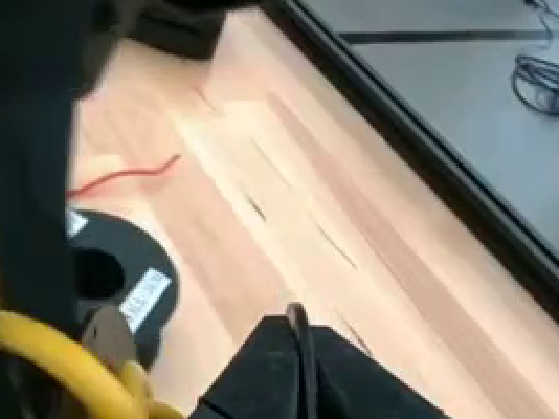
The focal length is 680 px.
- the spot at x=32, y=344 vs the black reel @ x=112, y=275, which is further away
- The black reel @ x=112, y=275 is further away.
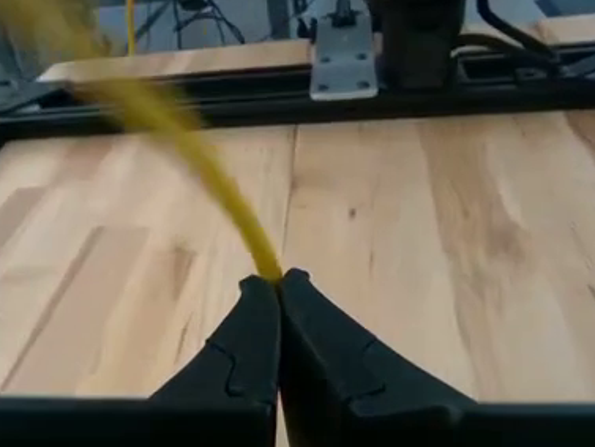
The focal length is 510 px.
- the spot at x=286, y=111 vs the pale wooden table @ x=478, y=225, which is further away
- The spot at x=286, y=111 is further away.
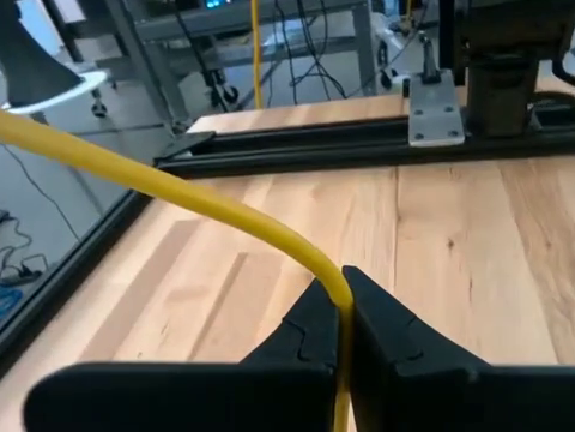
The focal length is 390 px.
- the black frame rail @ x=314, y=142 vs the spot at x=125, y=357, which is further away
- The black frame rail @ x=314, y=142 is further away.
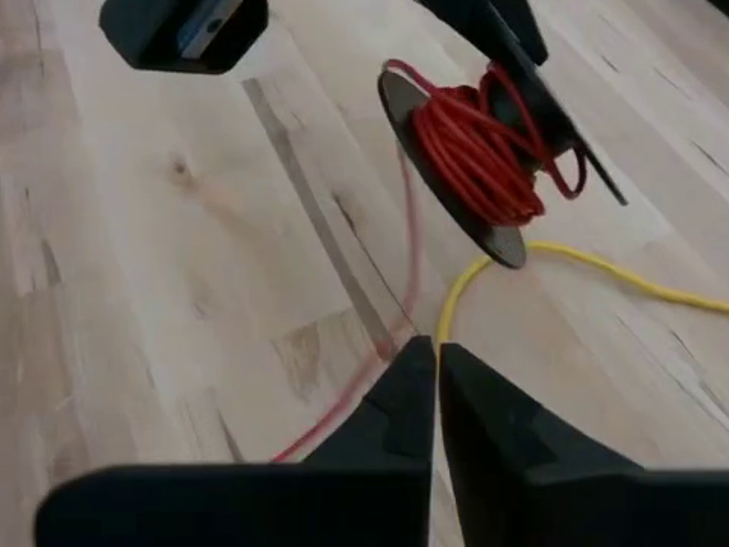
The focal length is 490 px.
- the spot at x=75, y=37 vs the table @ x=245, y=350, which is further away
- The spot at x=75, y=37 is further away.
